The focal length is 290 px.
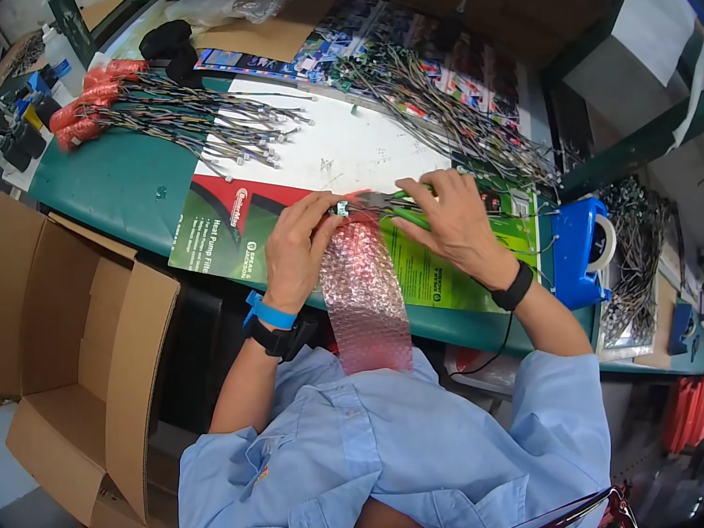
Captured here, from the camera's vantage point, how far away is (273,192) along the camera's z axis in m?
0.38

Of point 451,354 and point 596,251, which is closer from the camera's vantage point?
point 596,251

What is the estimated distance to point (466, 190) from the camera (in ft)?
0.99

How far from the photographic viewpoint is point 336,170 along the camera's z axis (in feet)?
1.32

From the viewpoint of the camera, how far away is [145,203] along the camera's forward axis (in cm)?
33.8

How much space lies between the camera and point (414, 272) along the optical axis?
39.7 cm

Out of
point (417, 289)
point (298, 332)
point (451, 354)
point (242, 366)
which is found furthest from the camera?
point (451, 354)

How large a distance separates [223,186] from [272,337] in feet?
0.71

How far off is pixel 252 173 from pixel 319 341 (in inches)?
12.40

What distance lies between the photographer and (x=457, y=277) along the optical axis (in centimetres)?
41.6

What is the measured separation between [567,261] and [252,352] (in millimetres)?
535

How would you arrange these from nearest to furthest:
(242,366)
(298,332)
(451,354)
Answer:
(242,366)
(298,332)
(451,354)

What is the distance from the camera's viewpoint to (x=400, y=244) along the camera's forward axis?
40.0cm

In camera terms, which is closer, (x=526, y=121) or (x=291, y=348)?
(x=291, y=348)

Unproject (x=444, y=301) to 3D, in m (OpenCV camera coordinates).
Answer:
(0.132, 0.053, 0.397)

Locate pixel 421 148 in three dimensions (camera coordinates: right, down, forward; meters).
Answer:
(0.113, -0.187, 0.435)

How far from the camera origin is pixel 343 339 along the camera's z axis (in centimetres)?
37.9

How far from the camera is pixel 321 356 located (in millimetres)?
486

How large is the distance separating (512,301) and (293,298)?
0.817ft

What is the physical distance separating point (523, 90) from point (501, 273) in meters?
0.50

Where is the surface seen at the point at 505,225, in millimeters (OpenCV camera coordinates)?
(262, -64, 443)

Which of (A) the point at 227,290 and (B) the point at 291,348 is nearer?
(B) the point at 291,348

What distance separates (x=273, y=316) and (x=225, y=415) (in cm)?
14.8
